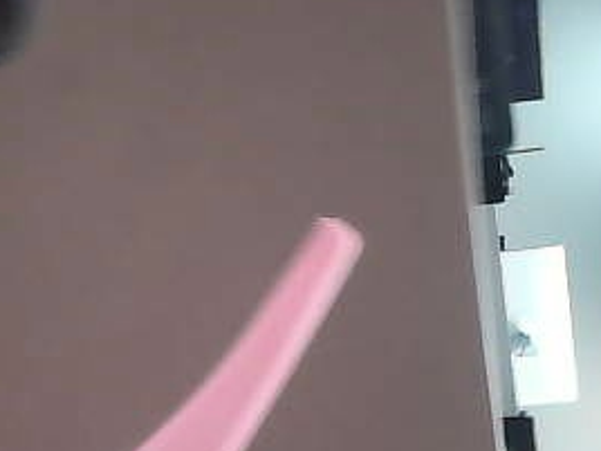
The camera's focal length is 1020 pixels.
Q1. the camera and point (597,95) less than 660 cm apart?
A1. yes

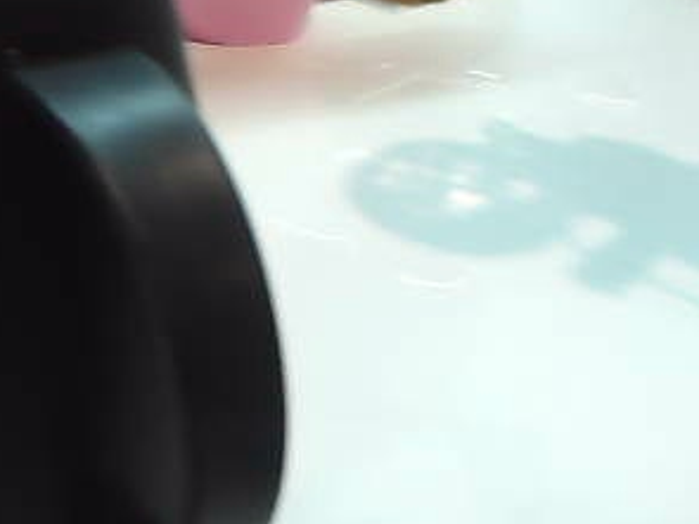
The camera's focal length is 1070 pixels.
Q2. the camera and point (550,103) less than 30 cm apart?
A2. no

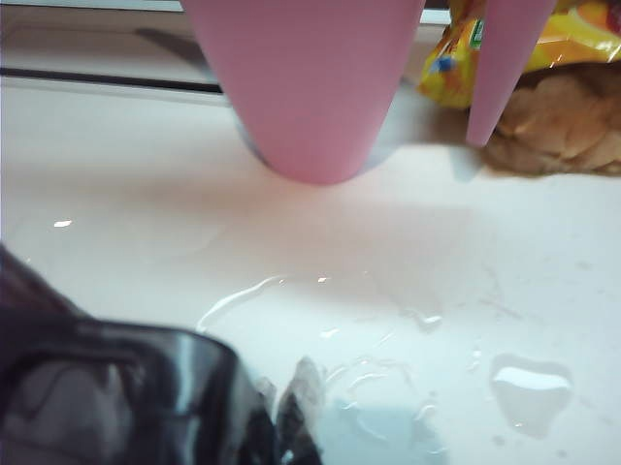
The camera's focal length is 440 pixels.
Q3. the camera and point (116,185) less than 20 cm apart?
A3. no

